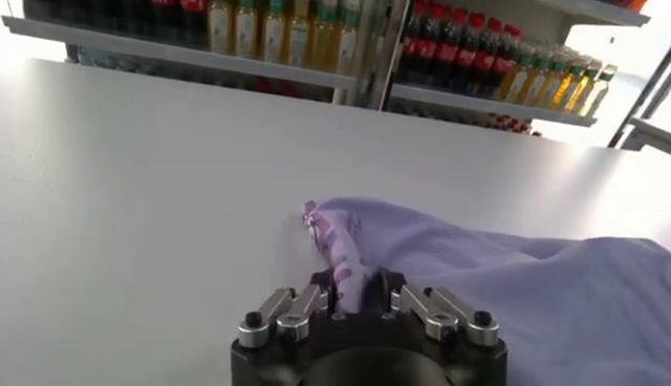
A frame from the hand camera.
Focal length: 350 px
how far between the T-shirt seen at [503, 283] and the bench seen at [147, 188]
Round it.
=> ~11 inches
Could you figure out which of point [26, 142] and point [318, 270] is farther away?
=> point [26, 142]
The bench seen at [147, 188] — depth? Round it.
=> ~11 inches
What's the distance between point [358, 170] and point [318, 270]? Round it.
=> ~6 inches
closest to cam between point [358, 170] and the T-shirt seen at [503, 283]?
=> the T-shirt seen at [503, 283]
Next: point [229, 112] or point [218, 154], which is closer to the camera?
=> point [218, 154]
